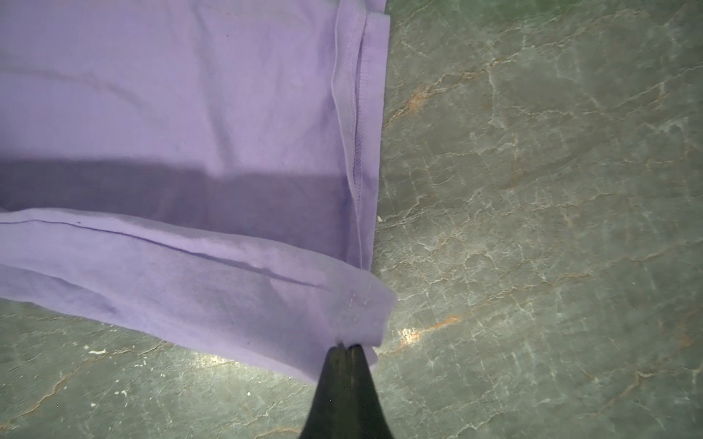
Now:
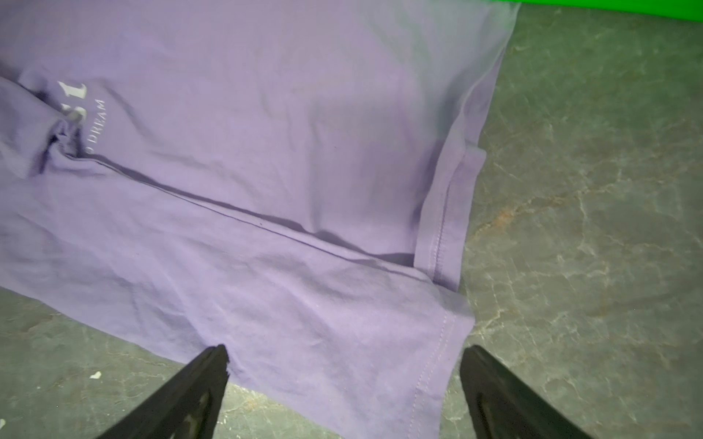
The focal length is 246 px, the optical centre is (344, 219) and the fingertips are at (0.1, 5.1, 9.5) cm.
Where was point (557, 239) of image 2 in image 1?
[469, 116]
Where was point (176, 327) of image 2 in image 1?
[71, 288]
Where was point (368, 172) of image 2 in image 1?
[270, 62]
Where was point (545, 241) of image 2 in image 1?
[458, 120]
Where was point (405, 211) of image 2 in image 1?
[316, 101]
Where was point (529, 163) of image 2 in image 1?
[437, 39]
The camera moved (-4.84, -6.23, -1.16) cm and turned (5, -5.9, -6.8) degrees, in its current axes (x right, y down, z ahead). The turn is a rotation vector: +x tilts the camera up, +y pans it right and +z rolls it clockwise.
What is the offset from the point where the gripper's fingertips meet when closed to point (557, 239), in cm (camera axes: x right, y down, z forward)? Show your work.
Same point in image 1: (469, 116)
Lens distortion: small, but non-square pixels can throw off triangulation
Depth by eye ~ 20.3 cm
Right of the camera ~ 17.7 cm
Down from the camera ~ 1.5 cm
Offset = (right, down, depth) - fingertips = (17.7, 1.5, 20.3) - (0.1, 5.1, 9.5) = (17.6, -3.6, 10.8) cm
Between the fingers? no
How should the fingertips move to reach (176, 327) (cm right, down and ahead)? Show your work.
Same point in image 1: (71, 288)
Lens distortion: small
Corrected for the turn = (71, 288) rotated by (-5, 5.9, 6.8) degrees = (110, 274)
Shift in x = 110 - 176 = -66 px
Pixels from centre = 110 - 344 = -234 px
Depth = (focal length * move right - pixels from centre * move ahead) / shift = (246 * (-4.84) - (-234) * (-1.16)) / (-66) = (-1190.64 - 271.44) / (-66) = -1462.08 / (-66) = 22.2 cm
Right of the camera ~ -15.2 cm
Down from the camera ~ 9.1 cm
Offset = (right, down, depth) - fingertips = (-15.2, 9.1, 22.2) - (0.1, 5.1, 9.5) = (-15.3, 4.0, 12.7) cm
Between the fingers? no
